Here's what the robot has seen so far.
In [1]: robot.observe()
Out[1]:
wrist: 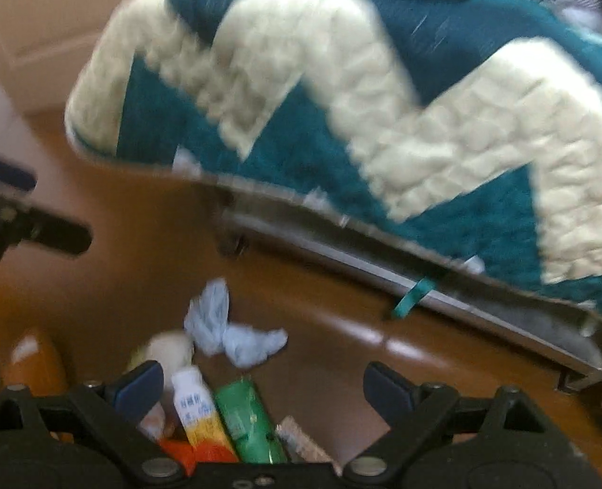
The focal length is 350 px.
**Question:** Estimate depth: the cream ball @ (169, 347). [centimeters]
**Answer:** 42.6

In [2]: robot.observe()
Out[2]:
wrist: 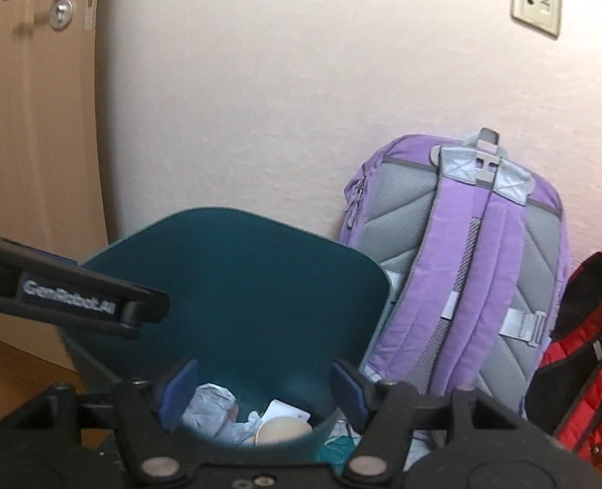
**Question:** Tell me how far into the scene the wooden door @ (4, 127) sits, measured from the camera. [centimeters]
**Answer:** 49.2

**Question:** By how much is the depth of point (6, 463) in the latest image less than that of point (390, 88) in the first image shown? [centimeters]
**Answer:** 14.7

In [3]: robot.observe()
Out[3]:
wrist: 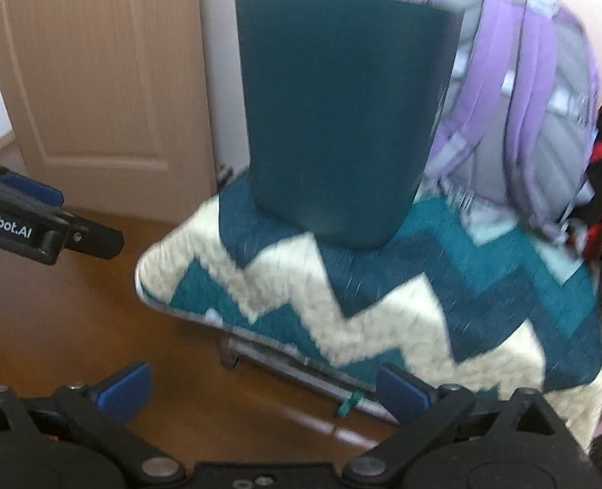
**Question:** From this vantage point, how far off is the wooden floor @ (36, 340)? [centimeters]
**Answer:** 69.9

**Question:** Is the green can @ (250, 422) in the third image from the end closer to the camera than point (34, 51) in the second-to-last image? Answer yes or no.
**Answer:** yes

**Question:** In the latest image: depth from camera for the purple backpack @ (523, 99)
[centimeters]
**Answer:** 42.9

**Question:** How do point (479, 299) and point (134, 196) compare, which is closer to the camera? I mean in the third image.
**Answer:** point (479, 299)

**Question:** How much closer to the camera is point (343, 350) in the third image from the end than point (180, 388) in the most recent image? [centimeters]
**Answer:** 21.3

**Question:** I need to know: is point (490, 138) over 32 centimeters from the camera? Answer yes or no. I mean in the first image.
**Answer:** no

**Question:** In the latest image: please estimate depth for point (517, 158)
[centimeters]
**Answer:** 45.0

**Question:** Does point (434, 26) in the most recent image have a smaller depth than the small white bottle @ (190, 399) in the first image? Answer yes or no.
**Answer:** yes

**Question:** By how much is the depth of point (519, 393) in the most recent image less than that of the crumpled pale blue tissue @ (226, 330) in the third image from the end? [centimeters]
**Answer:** 35.1

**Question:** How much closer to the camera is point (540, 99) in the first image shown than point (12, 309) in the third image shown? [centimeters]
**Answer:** 61.5

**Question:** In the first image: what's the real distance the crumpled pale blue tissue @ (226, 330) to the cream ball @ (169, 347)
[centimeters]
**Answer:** 8.2

